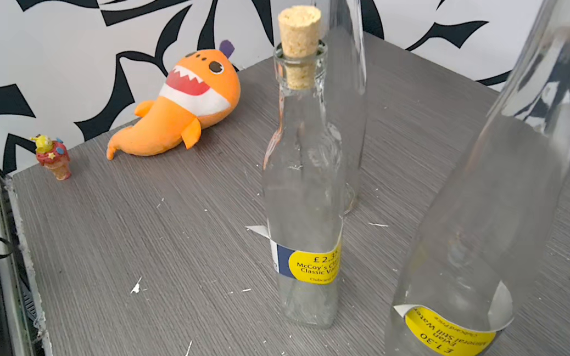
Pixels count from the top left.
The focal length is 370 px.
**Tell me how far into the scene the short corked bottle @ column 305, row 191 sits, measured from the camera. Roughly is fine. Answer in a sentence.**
The short corked bottle @ column 305, row 191 has a depth from the camera of 10in.

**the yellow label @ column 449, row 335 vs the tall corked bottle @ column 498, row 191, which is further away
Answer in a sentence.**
In terms of distance to the camera, between the yellow label @ column 449, row 335 and the tall corked bottle @ column 498, row 191 the larger belongs to the yellow label.

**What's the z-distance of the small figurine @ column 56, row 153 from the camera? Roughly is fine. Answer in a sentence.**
Looking through the camera, the small figurine @ column 56, row 153 is about 21in away.

